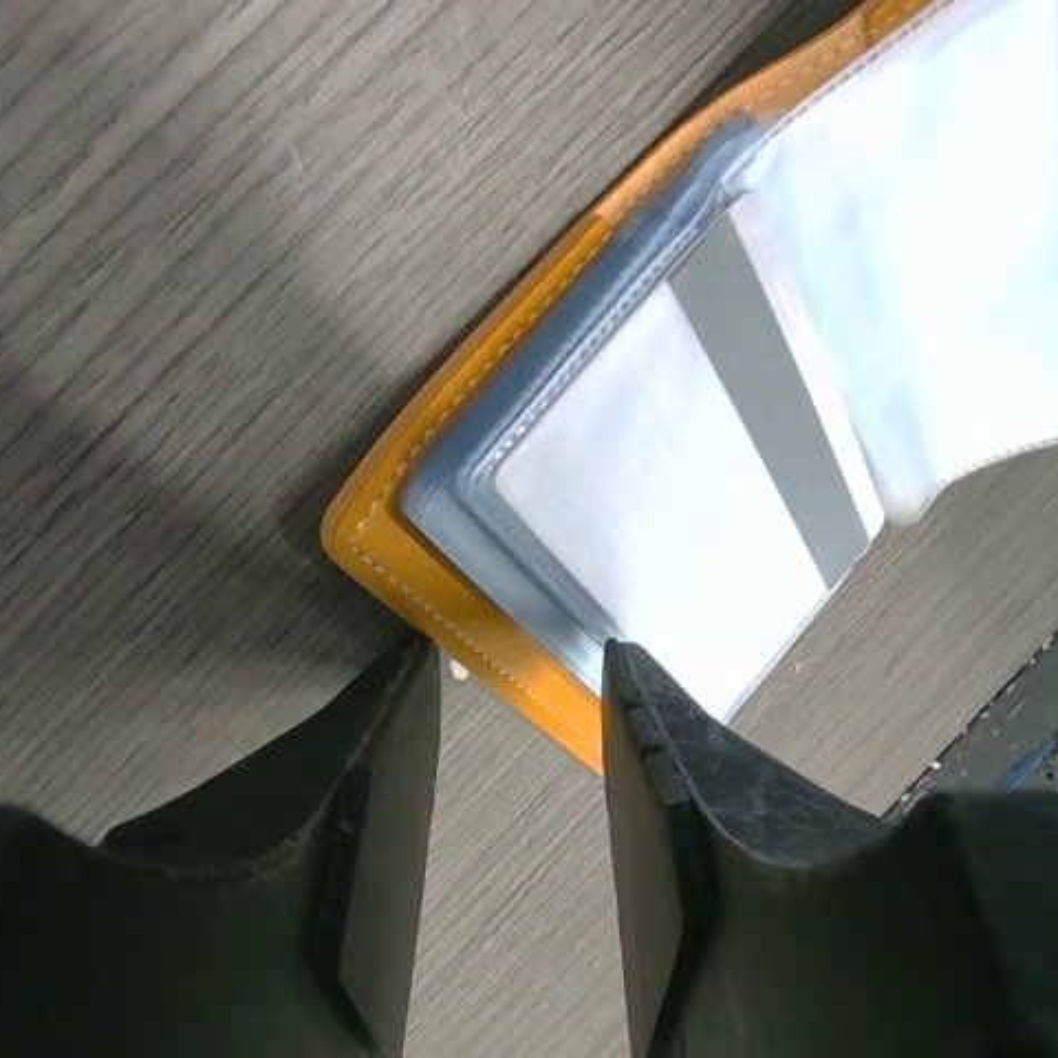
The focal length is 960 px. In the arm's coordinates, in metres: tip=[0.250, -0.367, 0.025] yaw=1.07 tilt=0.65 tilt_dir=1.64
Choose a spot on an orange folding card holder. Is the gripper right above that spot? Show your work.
Orange folding card holder: at (378, 545)
Spot straight below the gripper: (510, 648)
Gap right in the picture ≈ -0.020 m
Gap up in the picture ≈ 0.026 m
Picture right, in the arm's axes = (cos(yaw), sin(yaw)) = (cos(1.07), sin(1.07)) = (0.480, 0.877)
Picture up, in the arm's axes = (-sin(yaw), cos(yaw)) = (-0.877, 0.480)
Move = gap right × picture right + gap up × picture up = -0.020 × (0.480, 0.877) + 0.026 × (-0.877, 0.480) = (-0.032, -0.005) m
Target = tip + move = (0.250, -0.367) + (-0.032, -0.005) = (0.218, -0.372) m
Distance to move = √((-0.032)² + (-0.005)²) = 0.032 m
Lined up (within 0.02 m)? 0.032 ≥ 0.02, so no
